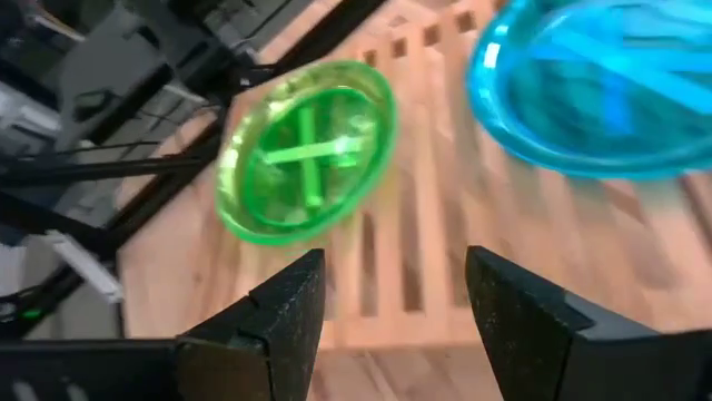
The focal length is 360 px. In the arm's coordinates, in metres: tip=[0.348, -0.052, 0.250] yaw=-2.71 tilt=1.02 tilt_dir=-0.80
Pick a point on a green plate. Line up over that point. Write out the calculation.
Green plate: pixel (306, 150)
Where the gripper would land: (474, 327)
Error right in the picture ≈ -0.104 m
Error up in the picture ≈ 0.144 m
Picture right, in the arm's axes = (cos(yaw), sin(yaw)) = (cos(-2.71), sin(-2.71)) = (-0.908, -0.418)
Picture up, in the arm's axes = (-sin(yaw), cos(yaw)) = (0.418, -0.908)
Move = error right × picture right + error up × picture up = -0.104 × (-0.908, -0.418) + 0.144 × (0.418, -0.908) = (0.155, -0.087) m
Goal = tip + move = (0.348, -0.052) + (0.155, -0.087) = (0.503, -0.139) m
Distance to move = √(0.155² + (-0.087)²) = 0.178 m
Lined up to begin with (within 0.02 m)? 0.178 ≥ 0.02, so no
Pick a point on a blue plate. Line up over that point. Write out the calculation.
Blue plate: pixel (590, 89)
Where the gripper would land: (474, 327)
Error right in the picture ≈ 0.087 m
Error up in the picture ≈ 0.119 m
Picture right, in the arm's axes = (cos(yaw), sin(yaw)) = (cos(-2.71), sin(-2.71)) = (-0.908, -0.418)
Picture up, in the arm's axes = (-sin(yaw), cos(yaw)) = (0.418, -0.908)
Move = error right × picture right + error up × picture up = 0.087 × (-0.908, -0.418) + 0.119 × (0.418, -0.908) = (-0.029, -0.144) m
Goal = tip + move = (0.348, -0.052) + (-0.029, -0.144) = (0.319, -0.196) m
Distance to move = √((-0.029)² + (-0.144)²) = 0.147 m
Lined up to begin with (within 0.02 m)? 0.147 ≥ 0.02, so no
